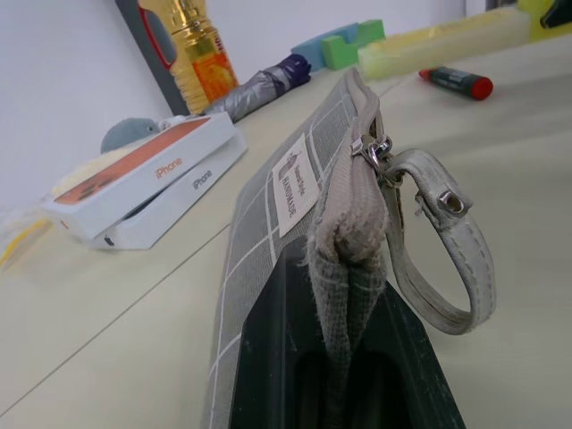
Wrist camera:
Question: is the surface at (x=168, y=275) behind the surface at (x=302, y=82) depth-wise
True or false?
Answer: false

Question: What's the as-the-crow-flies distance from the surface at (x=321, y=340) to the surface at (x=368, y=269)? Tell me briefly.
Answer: 1.5 cm or so.

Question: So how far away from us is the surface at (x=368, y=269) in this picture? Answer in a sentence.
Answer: I'd estimate 6.3 cm.

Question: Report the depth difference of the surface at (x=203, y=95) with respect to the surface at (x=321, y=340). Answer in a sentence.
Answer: The surface at (x=203, y=95) is 49.8 cm farther back.

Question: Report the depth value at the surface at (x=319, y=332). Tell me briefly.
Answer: Close to 6.1 cm.

